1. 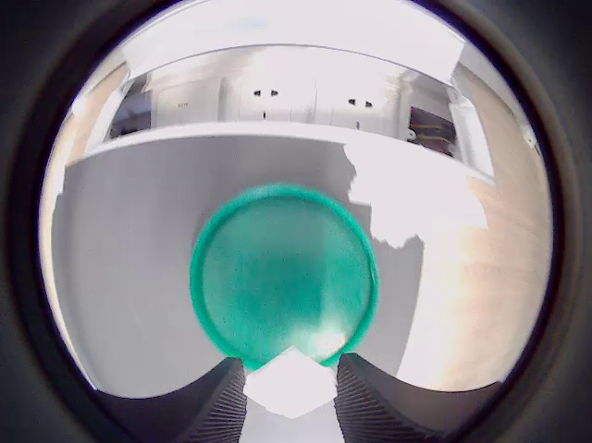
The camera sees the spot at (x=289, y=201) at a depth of 11.2 cm.
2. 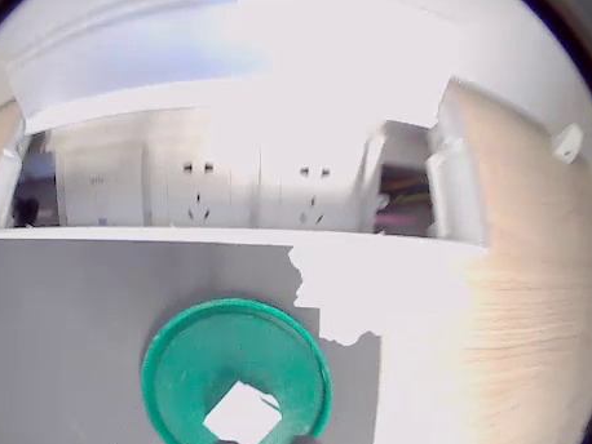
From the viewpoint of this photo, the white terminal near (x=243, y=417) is 13.0 cm away.
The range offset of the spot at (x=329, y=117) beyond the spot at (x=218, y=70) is 7.3 cm.
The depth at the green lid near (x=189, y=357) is 14.5 cm.
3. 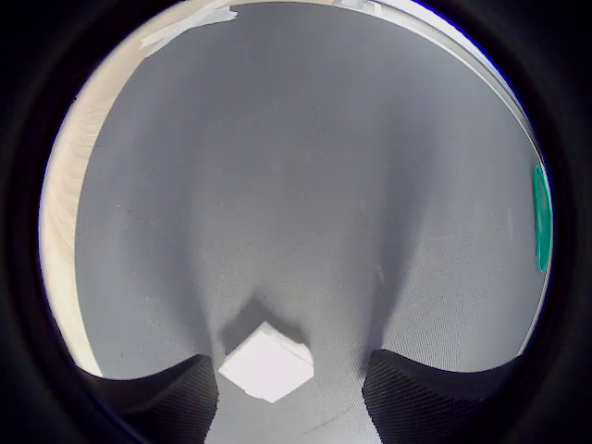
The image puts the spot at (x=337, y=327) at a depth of 8.1 cm.
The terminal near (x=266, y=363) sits 7.2 cm from the camera.
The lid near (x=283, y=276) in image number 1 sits 11.1 cm from the camera.
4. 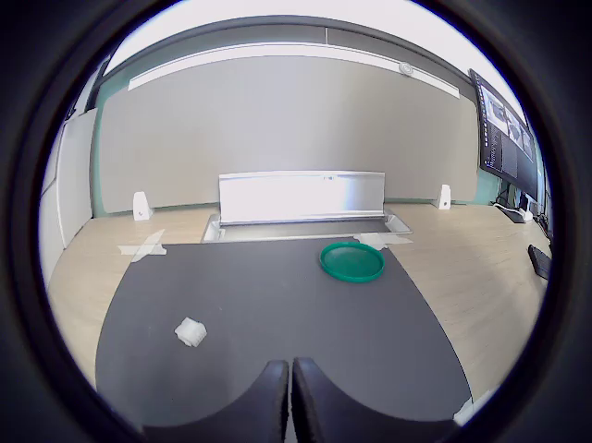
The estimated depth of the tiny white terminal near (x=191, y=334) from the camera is 20.4 cm.
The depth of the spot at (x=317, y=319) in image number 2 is 15.8 cm.
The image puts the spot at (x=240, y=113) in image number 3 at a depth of 8.3 cm.
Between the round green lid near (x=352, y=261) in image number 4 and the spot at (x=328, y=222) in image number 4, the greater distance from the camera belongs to the spot at (x=328, y=222) in image number 4.
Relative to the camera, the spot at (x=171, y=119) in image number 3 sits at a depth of 8.4 cm.
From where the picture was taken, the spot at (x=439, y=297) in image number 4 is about 26.5 cm away.
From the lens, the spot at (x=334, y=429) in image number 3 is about 8.0 cm away.
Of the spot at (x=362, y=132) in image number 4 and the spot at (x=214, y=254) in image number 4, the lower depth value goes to the spot at (x=214, y=254) in image number 4.
